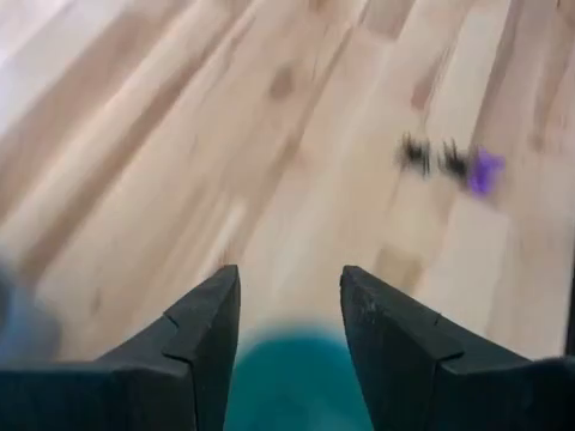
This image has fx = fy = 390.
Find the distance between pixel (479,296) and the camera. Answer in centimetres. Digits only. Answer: 27.5
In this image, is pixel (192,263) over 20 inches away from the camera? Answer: No.
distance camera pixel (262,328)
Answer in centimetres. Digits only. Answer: 23.6
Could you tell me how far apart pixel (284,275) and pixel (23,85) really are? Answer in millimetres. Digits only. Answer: 234
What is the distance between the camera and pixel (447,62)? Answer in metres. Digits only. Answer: 0.364
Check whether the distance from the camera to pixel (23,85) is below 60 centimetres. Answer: Yes.
